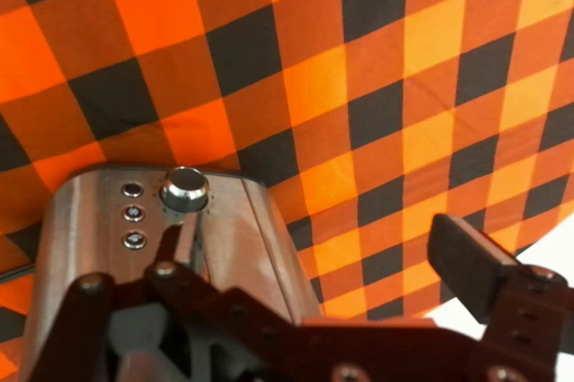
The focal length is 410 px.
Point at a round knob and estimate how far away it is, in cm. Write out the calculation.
Position in the image: (185, 189)
Edges: (160, 189), (208, 191)
Apparent size = √((208 − 160)² + (191 − 189)²) = 48 px
True size ≈ 2.6 cm
Depth = focal length × true size ÷ apparent size = 410 × 2.6 ÷ 48 = 22.2 cm
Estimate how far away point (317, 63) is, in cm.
24.4
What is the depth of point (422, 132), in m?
0.291
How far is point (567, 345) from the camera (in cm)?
11.5
